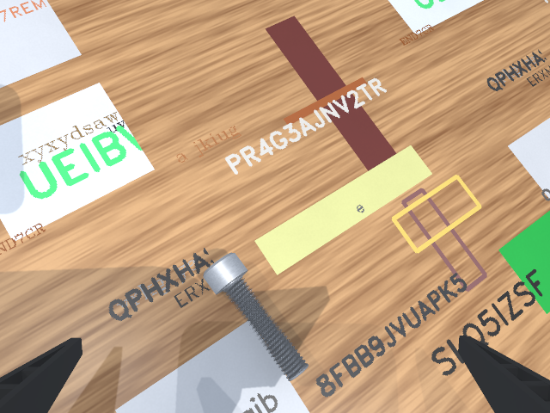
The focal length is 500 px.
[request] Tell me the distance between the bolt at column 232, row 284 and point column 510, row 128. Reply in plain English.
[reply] Estimated: 6.5 inches.
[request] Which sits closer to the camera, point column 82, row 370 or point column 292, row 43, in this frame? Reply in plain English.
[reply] That would be point column 82, row 370.
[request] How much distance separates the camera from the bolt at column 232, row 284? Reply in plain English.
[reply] The depth is 7.5 inches.
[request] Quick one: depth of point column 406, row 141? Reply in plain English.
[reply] Somewhere near 9.5 inches.
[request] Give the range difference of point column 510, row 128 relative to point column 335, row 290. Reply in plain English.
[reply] Point column 510, row 128 is 1.8 inches farther back.
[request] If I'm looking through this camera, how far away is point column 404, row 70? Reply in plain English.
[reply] The camera is 10.0 inches from point column 404, row 70.
